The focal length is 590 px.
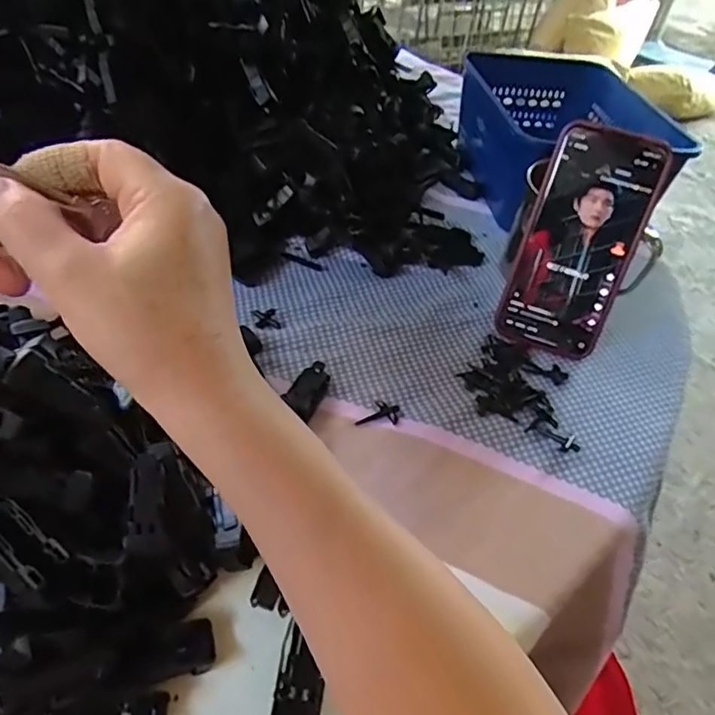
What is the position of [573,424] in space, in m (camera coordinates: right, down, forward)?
(0.146, 0.045, 0.397)

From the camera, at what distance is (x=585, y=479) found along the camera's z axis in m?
0.367

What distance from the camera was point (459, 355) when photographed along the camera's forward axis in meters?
0.438

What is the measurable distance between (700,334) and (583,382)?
177.0cm

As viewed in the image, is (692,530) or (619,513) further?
(692,530)

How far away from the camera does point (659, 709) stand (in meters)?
1.022

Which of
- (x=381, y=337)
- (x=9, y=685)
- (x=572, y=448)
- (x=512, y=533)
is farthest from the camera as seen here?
(x=381, y=337)

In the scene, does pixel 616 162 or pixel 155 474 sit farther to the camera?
pixel 616 162

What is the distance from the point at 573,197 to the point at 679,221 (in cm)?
251.0

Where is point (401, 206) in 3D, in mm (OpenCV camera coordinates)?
(41, -141, 548)

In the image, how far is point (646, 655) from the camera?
42.87 inches

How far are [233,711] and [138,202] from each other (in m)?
0.216

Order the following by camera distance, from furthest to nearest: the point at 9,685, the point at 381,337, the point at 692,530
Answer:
1. the point at 692,530
2. the point at 381,337
3. the point at 9,685

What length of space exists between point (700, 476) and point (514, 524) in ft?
4.408

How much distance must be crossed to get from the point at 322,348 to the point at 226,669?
0.221 m

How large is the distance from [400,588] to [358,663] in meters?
0.028

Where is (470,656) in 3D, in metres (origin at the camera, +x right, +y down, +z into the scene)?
(0.037, 0.099, 0.194)

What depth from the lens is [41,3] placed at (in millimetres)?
458

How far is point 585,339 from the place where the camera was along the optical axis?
0.445 metres

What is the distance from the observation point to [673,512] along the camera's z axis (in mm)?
1330

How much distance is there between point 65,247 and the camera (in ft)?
0.615

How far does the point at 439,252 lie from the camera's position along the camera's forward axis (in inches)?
20.65

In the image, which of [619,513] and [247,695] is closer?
[247,695]
